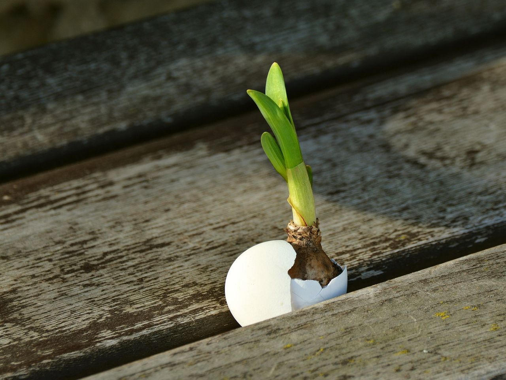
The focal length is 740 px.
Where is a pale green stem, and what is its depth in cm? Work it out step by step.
Pixel: (301, 195)
Opposite edges: (296, 166), (306, 225)
Size in pixels = sqrt((306 - 296)^2 + (225 - 166)^2) = 60 px
Actual size: about 2.7 cm
Depth = focal length * actual size / size in pixels = 740 * 2.7 / 60 = 33.3 cm
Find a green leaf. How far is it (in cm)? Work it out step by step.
Pixel: (279, 128)
Opposite edges: (253, 90), (298, 164)
Size in pixels = sqrt((298 - 253)^2 + (164 - 90)^2) = 87 px
Actual size: about 3.8 cm
Depth = focal length * actual size / size in pixels = 740 * 3.8 / 87 = 32.3 cm
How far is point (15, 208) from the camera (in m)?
0.443
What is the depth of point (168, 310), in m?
0.358
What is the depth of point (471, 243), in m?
0.383
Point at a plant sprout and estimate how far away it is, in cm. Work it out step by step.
Pixel: (294, 181)
Opposite edges: (272, 65), (321, 285)
Size in pixels = sqrt((321 - 272)^2 + (285 - 65)^2) = 225 px
Actual size: about 10.2 cm
Depth = focal length * actual size / size in pixels = 740 * 10.2 / 225 = 33.5 cm
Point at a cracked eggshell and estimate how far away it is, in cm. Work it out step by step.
Pixel: (272, 284)
Opposite edges: (224, 285), (347, 282)
Size in pixels = sqrt((347 - 224)^2 + (285 - 282)^2) = 123 px
Actual size: about 5.6 cm
Depth = focal length * actual size / size in pixels = 740 * 5.6 / 123 = 33.7 cm
